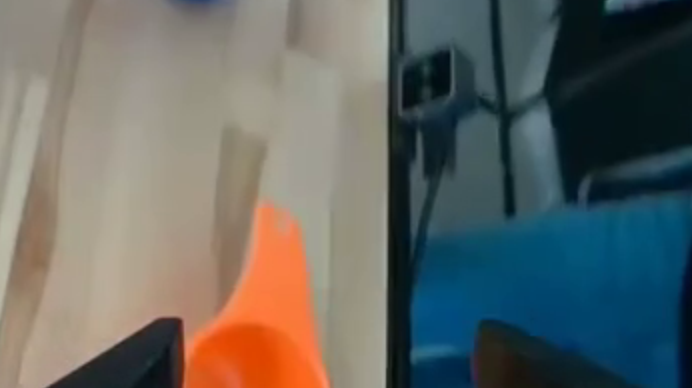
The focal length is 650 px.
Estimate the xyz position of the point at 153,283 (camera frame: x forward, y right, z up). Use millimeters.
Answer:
(297, -91, -42)

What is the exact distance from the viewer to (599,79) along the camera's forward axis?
2.314 metres

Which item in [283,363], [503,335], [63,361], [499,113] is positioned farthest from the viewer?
[499,113]

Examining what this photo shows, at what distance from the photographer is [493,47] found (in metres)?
2.345

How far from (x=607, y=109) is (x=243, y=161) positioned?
210.1 centimetres

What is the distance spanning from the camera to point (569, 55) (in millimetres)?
2454

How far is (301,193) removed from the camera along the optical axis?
383 mm

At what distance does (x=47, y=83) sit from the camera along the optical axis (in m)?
0.287

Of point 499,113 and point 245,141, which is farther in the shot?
point 499,113

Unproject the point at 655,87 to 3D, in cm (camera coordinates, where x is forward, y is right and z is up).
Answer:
(214.3, 95.2, 32.8)

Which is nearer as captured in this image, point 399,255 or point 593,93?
point 399,255

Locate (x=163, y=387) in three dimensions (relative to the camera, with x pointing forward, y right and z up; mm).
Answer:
(87, -26, -27)

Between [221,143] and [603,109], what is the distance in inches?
83.48

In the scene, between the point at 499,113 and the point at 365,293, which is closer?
the point at 365,293

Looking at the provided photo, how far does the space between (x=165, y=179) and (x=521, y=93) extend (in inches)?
87.52

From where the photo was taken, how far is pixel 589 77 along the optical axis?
92.35 inches

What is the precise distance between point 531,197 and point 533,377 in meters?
2.224

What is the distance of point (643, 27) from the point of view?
2.262m

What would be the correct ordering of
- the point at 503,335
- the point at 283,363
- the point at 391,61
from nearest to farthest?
the point at 503,335
the point at 283,363
the point at 391,61

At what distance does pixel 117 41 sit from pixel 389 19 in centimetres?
23.5

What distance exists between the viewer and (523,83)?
2431 millimetres

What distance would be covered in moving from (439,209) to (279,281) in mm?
184

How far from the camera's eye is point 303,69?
414mm
